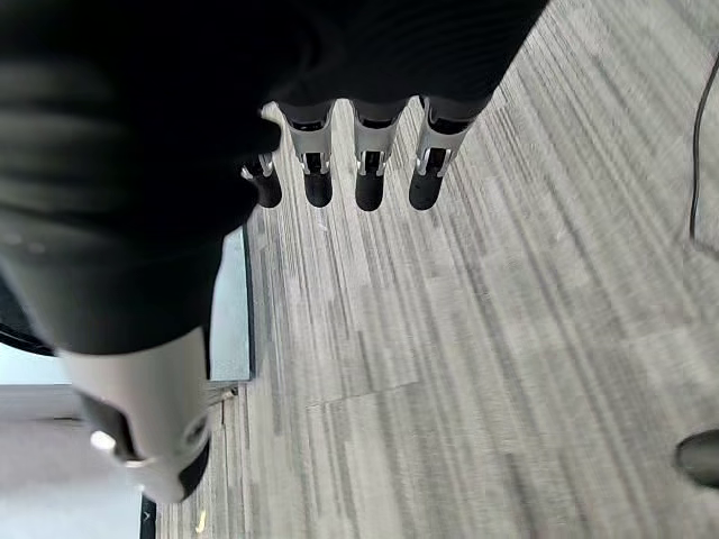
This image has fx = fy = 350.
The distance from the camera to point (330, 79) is 7.9cm.
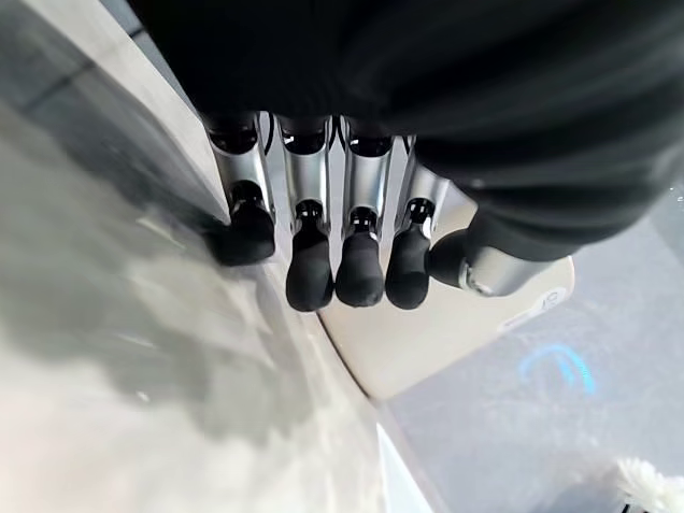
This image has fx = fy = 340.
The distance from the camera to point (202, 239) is 11.7cm.
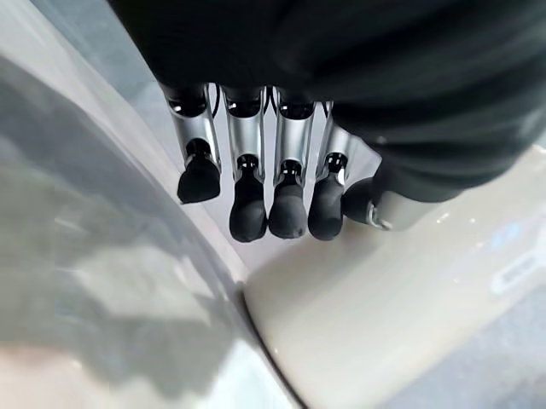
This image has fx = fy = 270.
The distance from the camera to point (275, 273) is 13.0cm.
